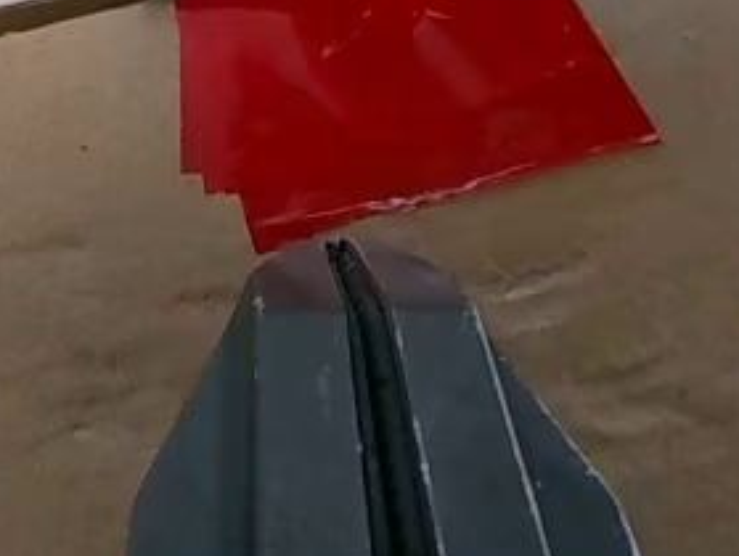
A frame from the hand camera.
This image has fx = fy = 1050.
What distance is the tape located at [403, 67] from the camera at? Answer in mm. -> 127 millimeters
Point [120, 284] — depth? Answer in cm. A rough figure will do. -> 11 centimeters
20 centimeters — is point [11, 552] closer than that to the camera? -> yes
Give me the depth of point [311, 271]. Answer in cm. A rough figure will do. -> 9 centimeters
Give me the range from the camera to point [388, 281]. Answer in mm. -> 85 millimeters
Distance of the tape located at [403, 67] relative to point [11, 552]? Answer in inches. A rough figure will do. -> 3 inches
